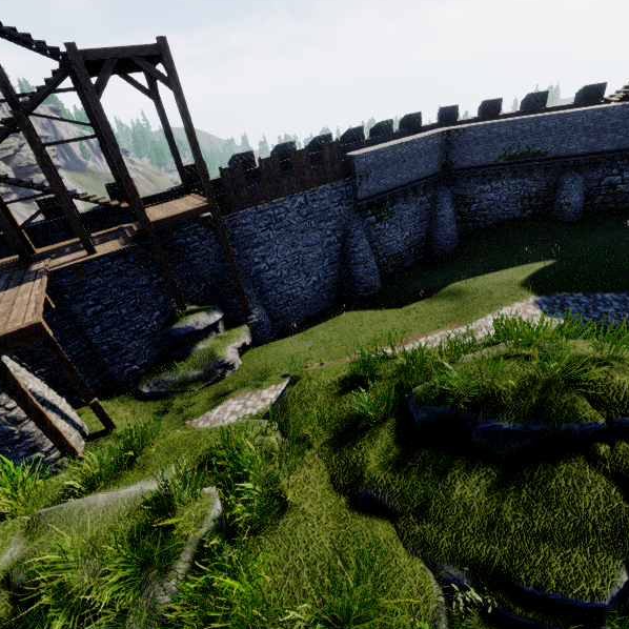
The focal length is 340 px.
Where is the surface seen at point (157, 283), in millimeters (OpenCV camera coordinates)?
(-7261, -1443, 15663)

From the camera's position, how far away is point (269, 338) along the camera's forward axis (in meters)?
19.6

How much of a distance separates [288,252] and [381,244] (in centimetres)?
751

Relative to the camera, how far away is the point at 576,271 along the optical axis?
17.3m

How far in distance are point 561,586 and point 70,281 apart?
16.5 meters

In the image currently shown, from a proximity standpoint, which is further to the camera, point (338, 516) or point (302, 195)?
point (302, 195)

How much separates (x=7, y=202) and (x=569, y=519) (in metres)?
18.9

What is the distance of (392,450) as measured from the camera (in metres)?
5.25

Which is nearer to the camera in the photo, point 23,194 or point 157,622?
point 157,622

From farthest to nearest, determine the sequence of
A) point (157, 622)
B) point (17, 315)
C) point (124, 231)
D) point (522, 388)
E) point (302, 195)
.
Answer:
point (302, 195), point (124, 231), point (17, 315), point (522, 388), point (157, 622)

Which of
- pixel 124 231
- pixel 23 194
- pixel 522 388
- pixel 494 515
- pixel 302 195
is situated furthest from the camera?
pixel 23 194

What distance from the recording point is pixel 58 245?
16.1 m

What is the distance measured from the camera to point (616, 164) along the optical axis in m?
22.1

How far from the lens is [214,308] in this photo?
1721cm

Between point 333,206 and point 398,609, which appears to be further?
point 333,206

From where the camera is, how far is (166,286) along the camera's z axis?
1604 cm

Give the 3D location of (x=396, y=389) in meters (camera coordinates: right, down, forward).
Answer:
(1.56, 1.44, 6.44)

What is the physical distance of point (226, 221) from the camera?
17213 millimetres

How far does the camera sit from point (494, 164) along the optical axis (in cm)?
2303

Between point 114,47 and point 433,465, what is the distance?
15818 millimetres

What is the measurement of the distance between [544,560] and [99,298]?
1601 centimetres

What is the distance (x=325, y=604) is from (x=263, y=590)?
2.52 ft

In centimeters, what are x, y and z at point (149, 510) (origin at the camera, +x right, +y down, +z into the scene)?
(-215, 256, 445)
